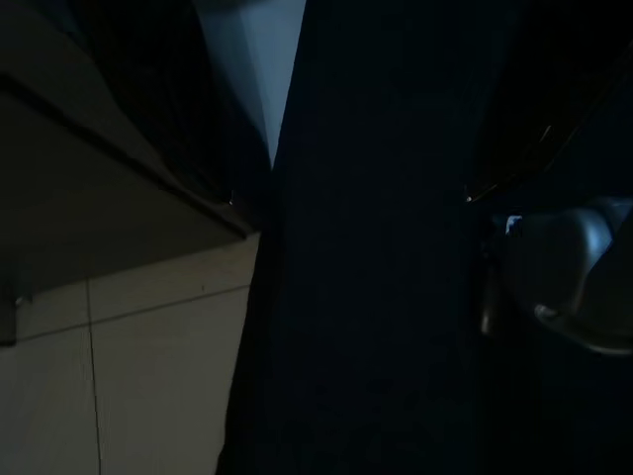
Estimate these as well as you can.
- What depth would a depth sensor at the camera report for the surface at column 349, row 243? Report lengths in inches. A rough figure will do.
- 26 inches
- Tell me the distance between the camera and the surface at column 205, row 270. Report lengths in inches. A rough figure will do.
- 28 inches
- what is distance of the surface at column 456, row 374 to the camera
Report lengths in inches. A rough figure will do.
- 23 inches
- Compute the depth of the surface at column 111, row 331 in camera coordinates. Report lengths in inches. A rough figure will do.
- 30 inches
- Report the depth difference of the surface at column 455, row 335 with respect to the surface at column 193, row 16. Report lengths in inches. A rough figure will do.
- 21 inches
